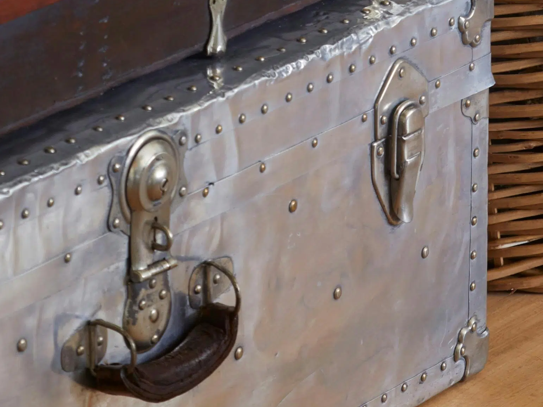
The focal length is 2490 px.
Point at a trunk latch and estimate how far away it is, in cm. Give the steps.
Position in the image: (398, 140)
Opposite edges: (394, 225), (404, 60)
Size in pixels = √((404 − 394)² + (225 − 60)²) = 165 px
Real size ≈ 12.7 cm
Depth = focal length × real size / size in pixels = 2490 × 12.7 / 165 = 191.7 cm
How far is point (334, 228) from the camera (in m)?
1.880
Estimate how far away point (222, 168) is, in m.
1.790
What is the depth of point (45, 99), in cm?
173.5
